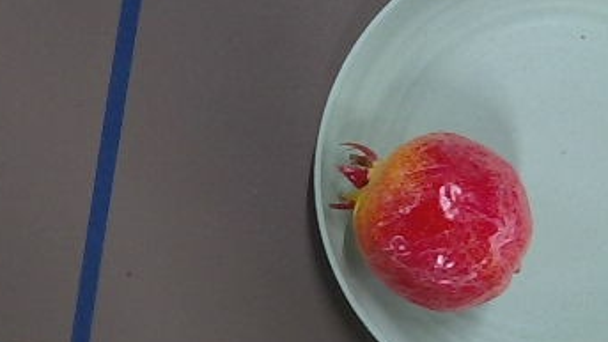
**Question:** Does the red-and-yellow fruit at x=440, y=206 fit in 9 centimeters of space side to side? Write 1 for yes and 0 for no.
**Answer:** 1

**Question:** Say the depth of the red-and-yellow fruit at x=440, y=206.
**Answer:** That's 34.1 centimeters.

